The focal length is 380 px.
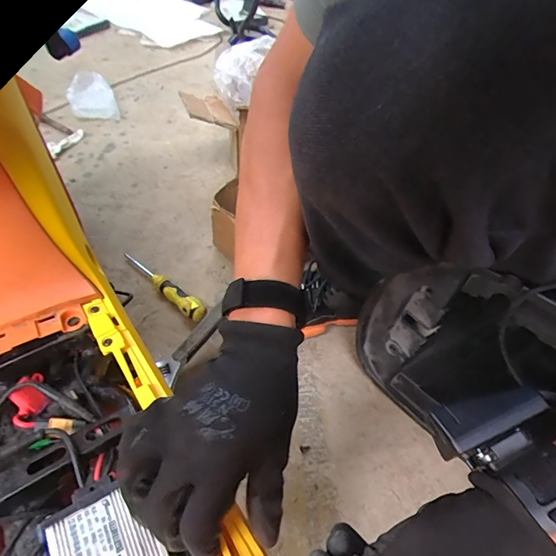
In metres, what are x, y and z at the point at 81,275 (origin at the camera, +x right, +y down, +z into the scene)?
(-0.205, -0.002, 0.393)

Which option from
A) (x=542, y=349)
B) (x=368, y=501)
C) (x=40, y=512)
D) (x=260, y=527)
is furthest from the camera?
(x=542, y=349)

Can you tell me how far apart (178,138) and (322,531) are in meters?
0.883

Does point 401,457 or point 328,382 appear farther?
point 328,382

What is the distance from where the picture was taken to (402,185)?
0.523ft

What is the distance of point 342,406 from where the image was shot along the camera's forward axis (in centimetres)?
51.7

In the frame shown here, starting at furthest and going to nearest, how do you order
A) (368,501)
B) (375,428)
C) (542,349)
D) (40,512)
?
(542,349) > (375,428) > (368,501) > (40,512)

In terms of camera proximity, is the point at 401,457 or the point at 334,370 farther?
the point at 334,370

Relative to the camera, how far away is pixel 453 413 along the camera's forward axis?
245 millimetres

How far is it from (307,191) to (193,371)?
0.395 m

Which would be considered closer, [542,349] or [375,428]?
[375,428]

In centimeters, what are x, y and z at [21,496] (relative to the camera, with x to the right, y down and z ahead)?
(-19.9, 17.0, 29.3)

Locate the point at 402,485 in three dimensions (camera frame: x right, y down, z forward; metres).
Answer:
(0.147, 0.246, 0.445)

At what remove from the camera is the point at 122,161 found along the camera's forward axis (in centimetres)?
88.8

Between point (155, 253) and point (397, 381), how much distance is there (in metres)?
0.469

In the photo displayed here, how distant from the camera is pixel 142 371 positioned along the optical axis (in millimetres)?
347

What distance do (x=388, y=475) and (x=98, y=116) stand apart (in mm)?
1045

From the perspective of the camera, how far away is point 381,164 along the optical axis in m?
0.157

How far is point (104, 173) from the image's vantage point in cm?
86.7

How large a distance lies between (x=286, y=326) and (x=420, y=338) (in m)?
0.242

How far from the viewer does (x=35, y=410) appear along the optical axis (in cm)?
34.6

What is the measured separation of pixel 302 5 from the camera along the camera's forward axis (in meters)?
0.266

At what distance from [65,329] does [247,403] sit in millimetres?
233
